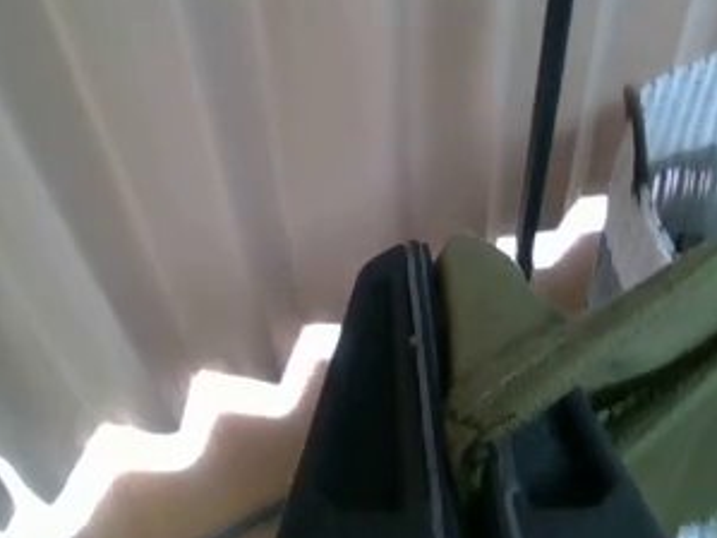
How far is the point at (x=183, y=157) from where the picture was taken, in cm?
83.3 cm
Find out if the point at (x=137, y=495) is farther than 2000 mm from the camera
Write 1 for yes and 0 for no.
0
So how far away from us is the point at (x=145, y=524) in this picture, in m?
1.070 m
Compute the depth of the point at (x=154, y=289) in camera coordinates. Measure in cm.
95.7 cm
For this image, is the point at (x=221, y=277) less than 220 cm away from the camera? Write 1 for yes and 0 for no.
1
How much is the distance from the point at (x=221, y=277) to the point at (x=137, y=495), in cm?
36.1 cm
